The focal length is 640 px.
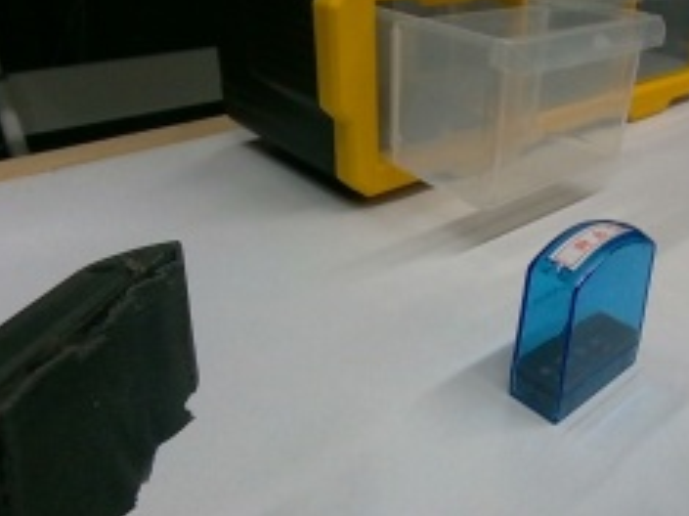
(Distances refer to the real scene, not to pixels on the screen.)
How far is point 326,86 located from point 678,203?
0.694 feet

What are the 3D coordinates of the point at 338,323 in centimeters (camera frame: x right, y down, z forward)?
(-0.1, 2.7, 26.5)

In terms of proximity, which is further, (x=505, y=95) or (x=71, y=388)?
(x=505, y=95)

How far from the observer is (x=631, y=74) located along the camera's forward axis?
31.3 centimetres

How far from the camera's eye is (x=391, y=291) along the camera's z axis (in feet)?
0.932

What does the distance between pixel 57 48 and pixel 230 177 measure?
1458 millimetres

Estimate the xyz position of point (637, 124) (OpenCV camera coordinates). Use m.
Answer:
(0.229, -0.105, 0.468)

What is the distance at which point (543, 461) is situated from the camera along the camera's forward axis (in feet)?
0.637

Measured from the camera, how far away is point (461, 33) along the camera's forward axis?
0.863ft

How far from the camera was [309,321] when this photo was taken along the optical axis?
267 millimetres

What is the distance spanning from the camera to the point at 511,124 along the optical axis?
10.84 inches

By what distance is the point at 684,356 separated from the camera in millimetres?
231

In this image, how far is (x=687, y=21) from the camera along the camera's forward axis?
490 millimetres

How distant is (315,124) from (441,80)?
3.60 inches

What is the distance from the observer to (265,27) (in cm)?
37.1

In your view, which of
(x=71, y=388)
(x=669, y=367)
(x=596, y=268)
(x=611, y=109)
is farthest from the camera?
(x=611, y=109)

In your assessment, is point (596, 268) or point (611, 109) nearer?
point (596, 268)

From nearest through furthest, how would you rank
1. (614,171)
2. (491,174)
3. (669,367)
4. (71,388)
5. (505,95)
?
1. (71,388)
2. (669,367)
3. (505,95)
4. (491,174)
5. (614,171)

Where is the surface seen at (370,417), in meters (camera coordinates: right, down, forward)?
(0.010, 0.054, 0.217)

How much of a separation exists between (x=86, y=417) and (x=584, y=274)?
0.150 m

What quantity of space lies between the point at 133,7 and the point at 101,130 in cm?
33.2

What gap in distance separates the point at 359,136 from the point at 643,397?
19.2 cm

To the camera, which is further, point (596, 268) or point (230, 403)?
point (230, 403)
